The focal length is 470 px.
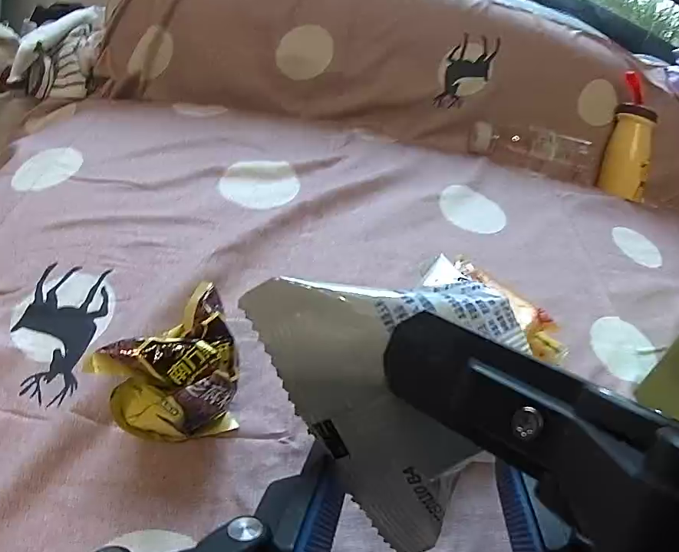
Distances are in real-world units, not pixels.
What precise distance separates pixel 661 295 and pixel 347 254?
0.311 meters

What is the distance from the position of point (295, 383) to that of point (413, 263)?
0.851ft

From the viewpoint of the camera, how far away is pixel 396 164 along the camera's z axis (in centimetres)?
45.8

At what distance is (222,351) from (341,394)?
0.128 m

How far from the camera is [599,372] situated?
29.2cm

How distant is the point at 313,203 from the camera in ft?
1.223

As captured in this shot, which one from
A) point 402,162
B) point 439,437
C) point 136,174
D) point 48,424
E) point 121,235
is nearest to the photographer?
point 439,437

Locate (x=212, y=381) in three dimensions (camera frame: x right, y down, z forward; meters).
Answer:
(-0.057, 0.044, 0.198)

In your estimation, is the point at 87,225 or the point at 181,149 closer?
the point at 87,225

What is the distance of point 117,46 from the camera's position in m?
0.494

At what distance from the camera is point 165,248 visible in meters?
0.311

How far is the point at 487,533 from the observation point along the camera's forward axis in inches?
7.71

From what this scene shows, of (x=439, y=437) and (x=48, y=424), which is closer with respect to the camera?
(x=439, y=437)

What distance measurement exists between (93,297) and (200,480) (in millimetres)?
139

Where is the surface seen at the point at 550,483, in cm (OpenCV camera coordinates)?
(3.0, 3.0, 5.8)

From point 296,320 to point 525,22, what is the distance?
2.003 ft

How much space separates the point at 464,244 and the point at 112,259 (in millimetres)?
272

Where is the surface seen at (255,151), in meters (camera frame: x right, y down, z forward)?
(-0.082, -0.116, 0.429)

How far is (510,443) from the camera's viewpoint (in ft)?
0.216

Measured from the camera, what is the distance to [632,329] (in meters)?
0.334

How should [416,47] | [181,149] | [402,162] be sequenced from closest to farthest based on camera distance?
[181,149] → [402,162] → [416,47]

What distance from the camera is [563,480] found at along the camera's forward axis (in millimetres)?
54

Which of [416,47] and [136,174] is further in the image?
[416,47]
